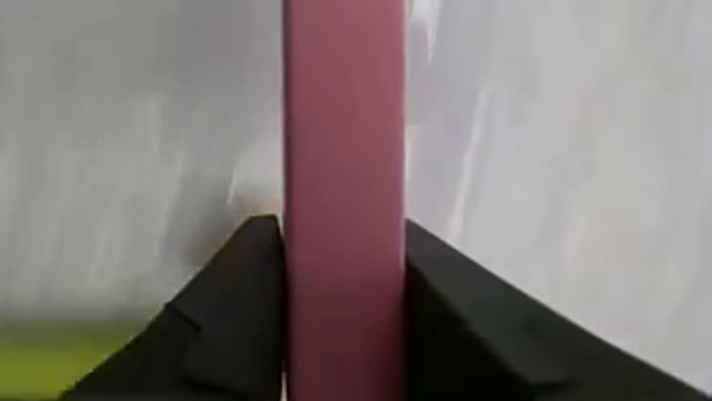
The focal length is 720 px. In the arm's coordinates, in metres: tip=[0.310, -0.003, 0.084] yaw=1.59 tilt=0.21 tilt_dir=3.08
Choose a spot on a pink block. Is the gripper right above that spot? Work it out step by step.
Pink block: pixel (342, 102)
Spot straight below the gripper: (321, 258)
Gap right in the image ≈ 0.000 m
Gap up in the image ≈ 0.027 m
Image right, in the arm's axes = (cos(yaw), sin(yaw)) = (cos(1.59), sin(1.59)) = (-0.019, 1.000)
Image up, in the arm's axes = (-sin(yaw), cos(yaw)) = (-1.000, -0.019)
Move = gap right * image right + gap up * image up = 0.000 * (-0.019, 1.000) + 0.027 * (-1.000, -0.019) = (-0.027, -0.001) m
New position = tip + move = (0.310, -0.003) + (-0.027, -0.001) = (0.283, -0.004) m
Length of the move = sqrt((-0.027)^2 + (-0.001)^2) = 0.027 m
Lined up (within 0.02 m)? 0.027 >= 0.02, so no
